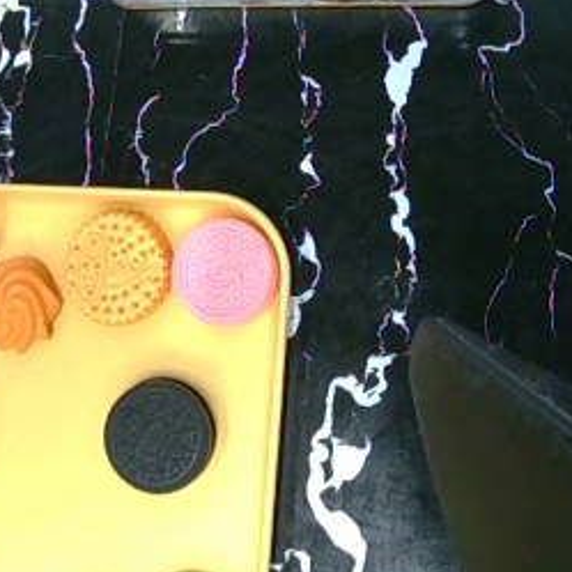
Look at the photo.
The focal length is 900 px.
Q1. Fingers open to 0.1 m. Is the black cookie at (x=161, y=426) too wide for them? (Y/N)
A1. N

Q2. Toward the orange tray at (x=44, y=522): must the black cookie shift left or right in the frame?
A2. left

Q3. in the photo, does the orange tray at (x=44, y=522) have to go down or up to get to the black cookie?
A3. up

